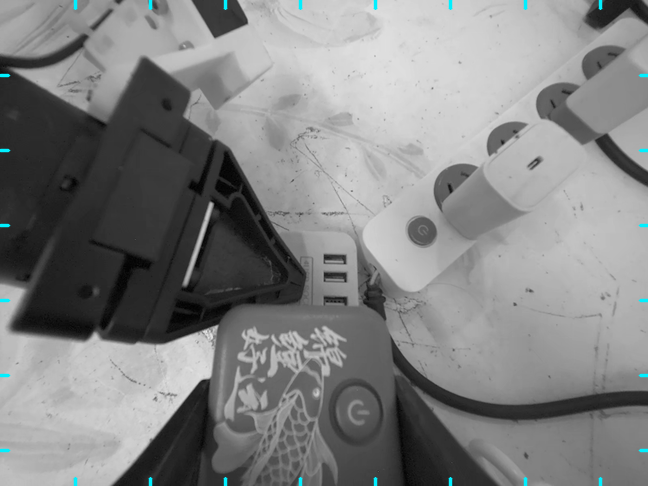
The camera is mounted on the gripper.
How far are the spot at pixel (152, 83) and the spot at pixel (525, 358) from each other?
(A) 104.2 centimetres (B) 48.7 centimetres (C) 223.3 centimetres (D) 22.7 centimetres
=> D
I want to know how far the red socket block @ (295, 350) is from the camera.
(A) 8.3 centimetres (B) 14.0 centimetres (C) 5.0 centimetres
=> A
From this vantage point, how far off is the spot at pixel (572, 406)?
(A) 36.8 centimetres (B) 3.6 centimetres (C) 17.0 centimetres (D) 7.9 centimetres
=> C
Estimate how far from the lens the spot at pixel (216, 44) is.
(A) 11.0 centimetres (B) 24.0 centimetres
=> A
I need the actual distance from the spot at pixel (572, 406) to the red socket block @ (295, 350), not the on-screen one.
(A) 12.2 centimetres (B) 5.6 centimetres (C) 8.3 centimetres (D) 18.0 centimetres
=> D
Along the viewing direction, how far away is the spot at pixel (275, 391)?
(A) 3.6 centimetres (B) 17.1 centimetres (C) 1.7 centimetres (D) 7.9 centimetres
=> D
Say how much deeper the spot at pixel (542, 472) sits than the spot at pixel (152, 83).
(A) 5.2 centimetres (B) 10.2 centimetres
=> B
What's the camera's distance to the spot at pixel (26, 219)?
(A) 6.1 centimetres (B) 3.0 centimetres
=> A
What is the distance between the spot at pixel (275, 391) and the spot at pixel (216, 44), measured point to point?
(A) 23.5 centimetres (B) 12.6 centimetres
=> B
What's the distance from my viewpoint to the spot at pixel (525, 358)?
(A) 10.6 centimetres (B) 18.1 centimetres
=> B
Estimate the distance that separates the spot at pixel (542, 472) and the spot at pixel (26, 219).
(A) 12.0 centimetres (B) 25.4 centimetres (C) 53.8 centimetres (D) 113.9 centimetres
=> B
